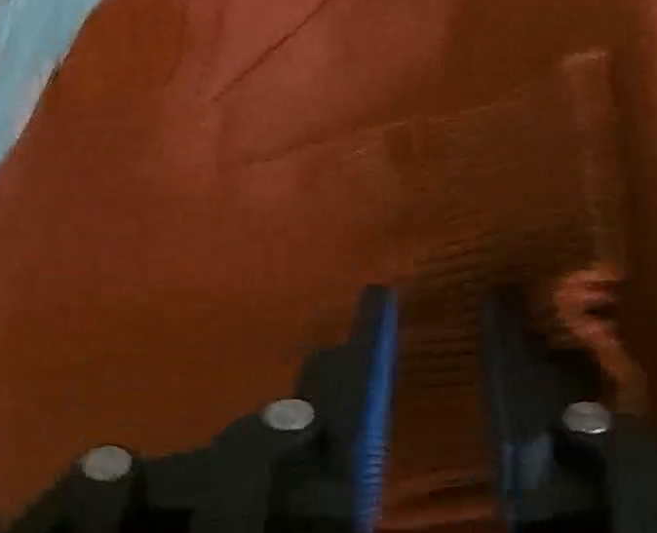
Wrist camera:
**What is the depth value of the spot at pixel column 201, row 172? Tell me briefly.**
22.5 cm.

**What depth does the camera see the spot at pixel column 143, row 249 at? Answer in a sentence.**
I'd estimate 23.6 cm.

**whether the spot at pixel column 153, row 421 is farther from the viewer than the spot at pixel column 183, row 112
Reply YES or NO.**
NO

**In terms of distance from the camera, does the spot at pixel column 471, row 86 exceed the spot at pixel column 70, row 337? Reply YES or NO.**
NO

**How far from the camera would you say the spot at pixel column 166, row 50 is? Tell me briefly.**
Estimated at 25.1 cm.

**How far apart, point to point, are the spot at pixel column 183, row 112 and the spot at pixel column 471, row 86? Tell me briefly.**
Around 14.5 cm, point to point.

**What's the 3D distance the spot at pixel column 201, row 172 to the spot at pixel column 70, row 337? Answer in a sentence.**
I'd say 10.3 cm.

